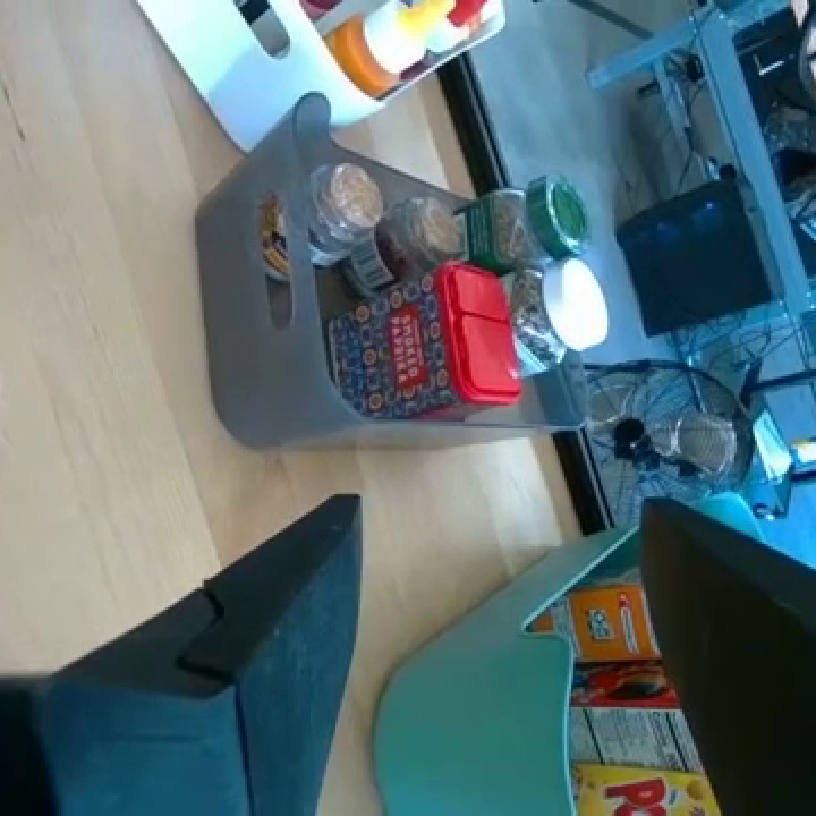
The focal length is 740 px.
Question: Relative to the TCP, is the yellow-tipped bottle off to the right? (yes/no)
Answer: No.

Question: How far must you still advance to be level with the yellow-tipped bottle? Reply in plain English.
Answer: The along-axis distance from the fingertips to the yellow-tipped bottle works out to 10.7 inches.

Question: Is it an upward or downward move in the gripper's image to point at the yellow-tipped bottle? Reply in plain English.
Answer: In the camera picture, the jaws need to travel toward the yellow-tipped bottle by going up.

